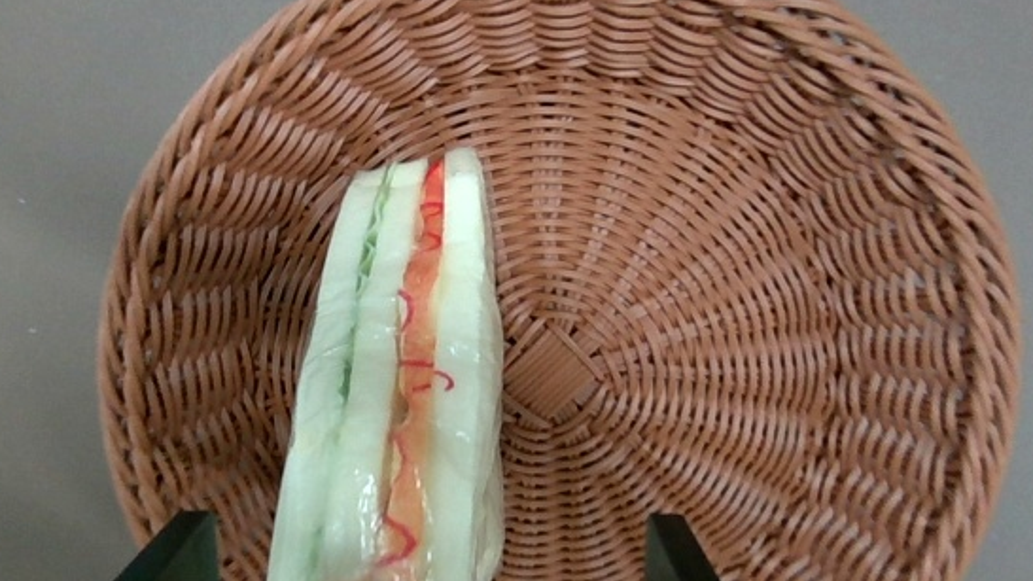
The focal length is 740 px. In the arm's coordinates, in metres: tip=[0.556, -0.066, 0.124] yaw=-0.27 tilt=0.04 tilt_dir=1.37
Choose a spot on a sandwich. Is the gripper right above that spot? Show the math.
Sandwich: at (394, 432)
Spot straight below the gripper: (440, 502)
Offset right in the image ~ -0.012 m
Offset up in the image ~ 0.013 m
Image right, in the arm's axes = (cos(yaw), sin(yaw)) = (cos(-0.27), sin(-0.27)) = (0.964, -0.267)
Image up, in the arm's axes = (-sin(yaw), cos(yaw)) = (0.267, 0.964)
Move = offset right * image right + offset up * image up = -0.012 * (0.964, -0.267) + 0.013 * (0.267, 0.964) = (-0.008, 0.016) m
Target = tip + move = (0.556, -0.066) + (-0.008, 0.016) = (0.548, -0.050) m
Distance to move = sqrt((-0.008)**2 + 0.016**2) = 0.018 m
Lined up (within 0.02 m)? 0.018 < 0.02, so yes
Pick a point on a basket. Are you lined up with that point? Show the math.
Basket: at (772, 299)
Spot straight below the gripper: (440, 502)
Offset right in the image ~ 0.115 m
Offset up in the image ~ 0.033 m
Image right, in the arm's axes = (cos(yaw), sin(yaw)) = (cos(-0.27), sin(-0.27)) = (0.964, -0.267)
Image up, in the arm's axes = (-sin(yaw), cos(yaw)) = (0.267, 0.964)
Move = offset right * image right + offset up * image up = 0.115 * (0.964, -0.267) + 0.033 * (0.267, 0.964) = (0.120, 0.001) m
Target = tip + move = (0.556, -0.066) + (0.120, 0.001) = (0.676, -0.065) m
Distance to move = sqrt(0.120**2 + 0.001**2) = 0.120 m
Lined up (within 0.02 m)? 0.120 >= 0.02, so no
